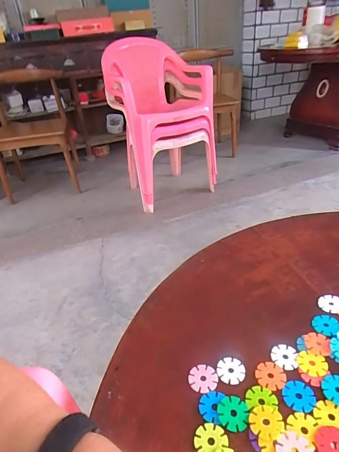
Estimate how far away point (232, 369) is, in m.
0.343
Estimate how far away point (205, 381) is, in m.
0.338
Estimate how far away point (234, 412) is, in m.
0.304
